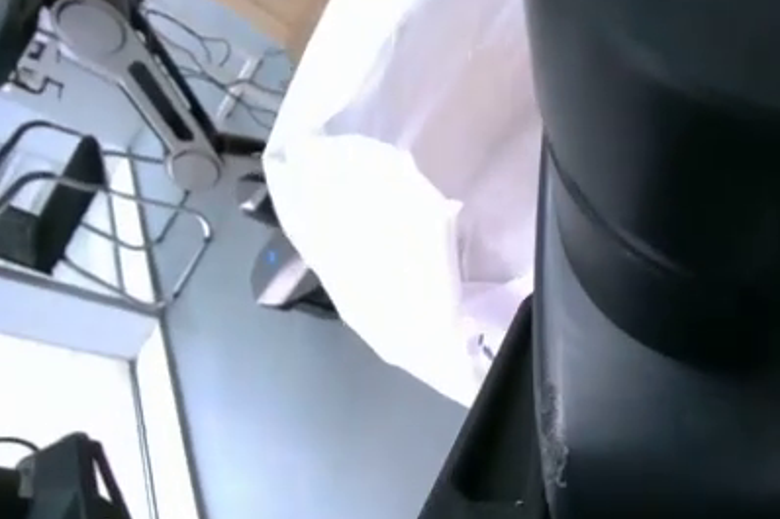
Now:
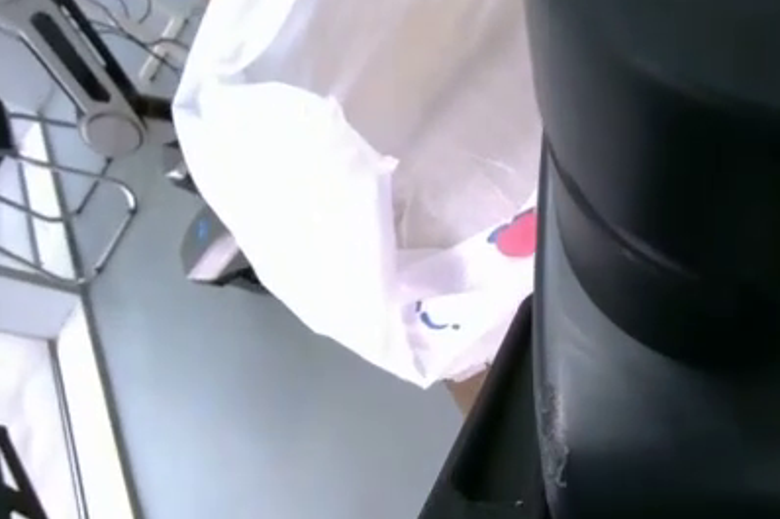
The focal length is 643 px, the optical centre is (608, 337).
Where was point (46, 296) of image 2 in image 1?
[127, 319]
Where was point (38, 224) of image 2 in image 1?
[123, 252]
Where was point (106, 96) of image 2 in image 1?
[190, 136]
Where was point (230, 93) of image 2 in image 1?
[312, 143]
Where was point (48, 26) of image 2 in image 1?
[142, 73]
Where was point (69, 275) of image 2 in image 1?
[149, 299]
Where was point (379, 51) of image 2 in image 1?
[445, 102]
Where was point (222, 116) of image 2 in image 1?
[305, 164]
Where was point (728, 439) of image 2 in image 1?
on the gripper
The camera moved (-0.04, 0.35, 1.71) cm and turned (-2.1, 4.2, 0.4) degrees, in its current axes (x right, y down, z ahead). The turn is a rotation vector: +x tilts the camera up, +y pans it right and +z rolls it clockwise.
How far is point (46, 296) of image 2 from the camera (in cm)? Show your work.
Match in image 1: (127, 319)
Lens distortion: small
Corrected for the turn = (127, 319) rotated by (2.1, -4.2, -0.4) degrees = (48, 297)
Disparity in x = 48 − 46 = 2 px, too small to triangulate
Depth ≈ 233.7 cm
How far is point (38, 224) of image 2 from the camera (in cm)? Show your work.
Match in image 1: (123, 252)
Lens distortion: small
Corrected for the turn = (123, 252) rotated by (2.1, -4.2, -0.4) degrees = (41, 226)
Disparity in x = 41 − 38 = 3 px, too small to triangulate
Depth ≈ 251.0 cm
